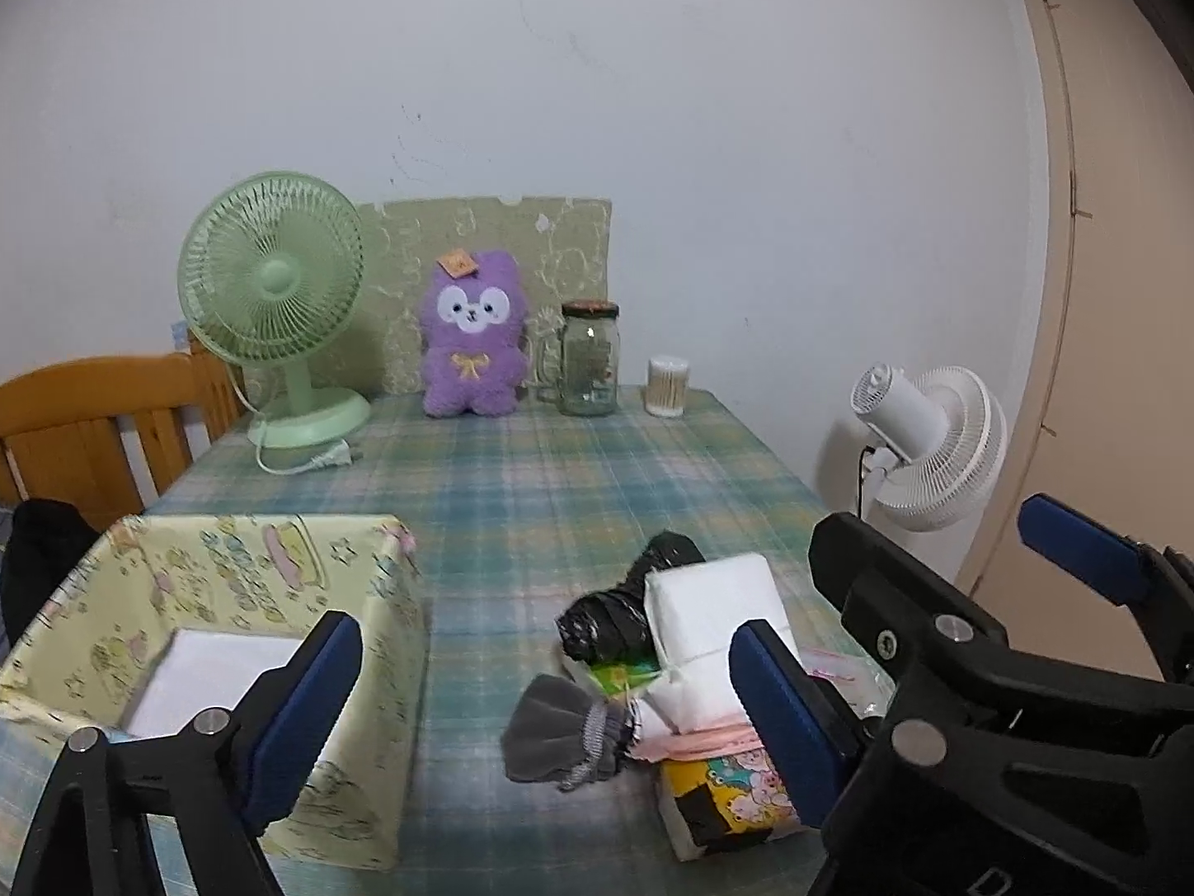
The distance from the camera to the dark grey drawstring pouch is 21 cm.
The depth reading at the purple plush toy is 61 cm.
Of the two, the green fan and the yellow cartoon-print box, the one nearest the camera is the yellow cartoon-print box.
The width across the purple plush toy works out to 12 cm.
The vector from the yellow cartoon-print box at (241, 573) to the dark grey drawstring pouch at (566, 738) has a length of 20 cm.
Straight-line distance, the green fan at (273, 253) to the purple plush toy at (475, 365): 28 cm.
